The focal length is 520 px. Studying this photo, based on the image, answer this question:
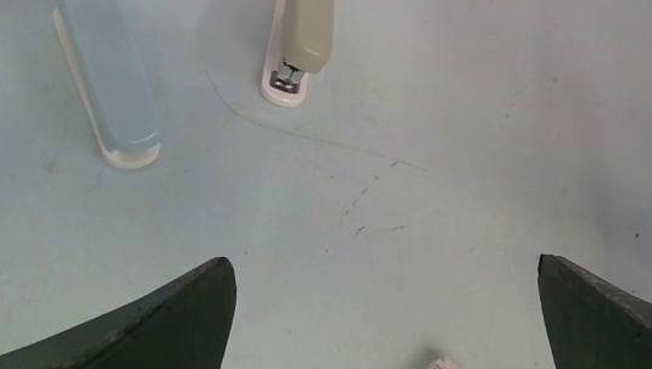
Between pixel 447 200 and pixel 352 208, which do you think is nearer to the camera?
pixel 352 208

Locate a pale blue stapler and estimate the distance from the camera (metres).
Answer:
(104,61), 0.278 metres

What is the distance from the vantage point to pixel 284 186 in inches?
13.15

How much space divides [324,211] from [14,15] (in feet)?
0.675

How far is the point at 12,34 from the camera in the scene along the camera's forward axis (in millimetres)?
313

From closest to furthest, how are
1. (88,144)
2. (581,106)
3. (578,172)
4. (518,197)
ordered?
(88,144)
(518,197)
(578,172)
(581,106)

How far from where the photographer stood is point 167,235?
11.74 inches

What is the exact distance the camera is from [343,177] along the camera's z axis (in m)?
0.352

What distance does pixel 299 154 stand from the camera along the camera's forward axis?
1.137ft

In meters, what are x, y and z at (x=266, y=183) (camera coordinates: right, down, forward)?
(-0.035, 0.000, 0.331)

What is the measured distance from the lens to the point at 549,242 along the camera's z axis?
0.394 metres

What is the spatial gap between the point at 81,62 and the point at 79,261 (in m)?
0.099

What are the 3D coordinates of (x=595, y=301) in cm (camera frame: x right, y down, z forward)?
(5.6, 2.4, 10.2)

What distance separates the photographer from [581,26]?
1.708 feet

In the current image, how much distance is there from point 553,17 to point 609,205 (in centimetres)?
20.0

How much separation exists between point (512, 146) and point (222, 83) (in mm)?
232

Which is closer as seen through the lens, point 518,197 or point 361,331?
point 361,331

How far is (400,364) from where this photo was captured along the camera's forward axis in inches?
12.37
